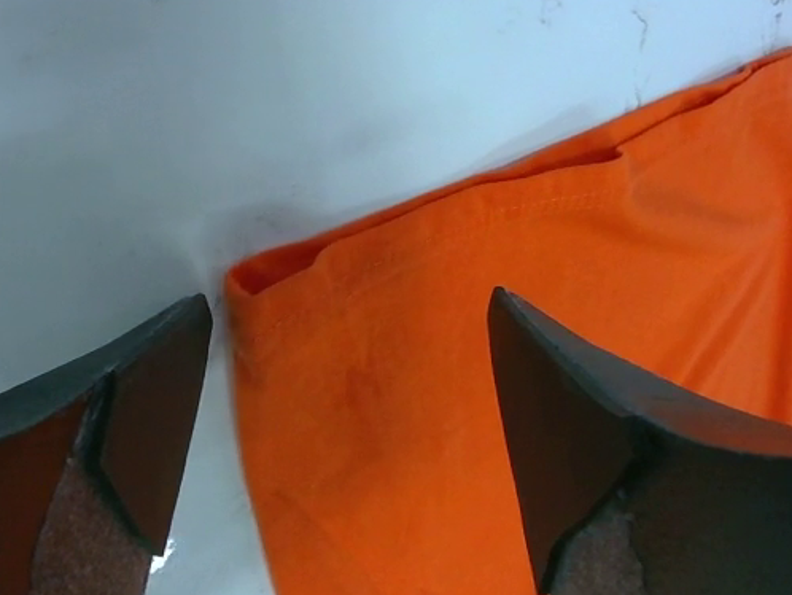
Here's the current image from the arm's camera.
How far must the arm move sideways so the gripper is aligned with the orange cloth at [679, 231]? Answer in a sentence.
To be in line with the orange cloth, the fingertips should slide 5.7 inches right.

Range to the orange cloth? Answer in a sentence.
Judging by eye, the orange cloth is 10.7 inches from the camera.

